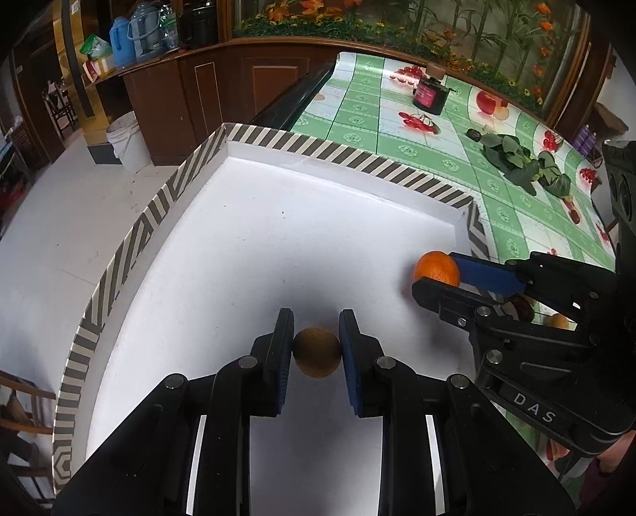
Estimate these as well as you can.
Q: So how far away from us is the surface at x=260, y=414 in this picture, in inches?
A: 2.6
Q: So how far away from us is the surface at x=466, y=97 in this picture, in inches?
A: 14.4
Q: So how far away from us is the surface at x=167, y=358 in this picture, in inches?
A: 4.6
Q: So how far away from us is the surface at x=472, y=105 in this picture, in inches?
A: 14.7
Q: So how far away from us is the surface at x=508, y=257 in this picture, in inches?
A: 7.6
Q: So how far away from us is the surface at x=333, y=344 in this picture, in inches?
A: 4.4
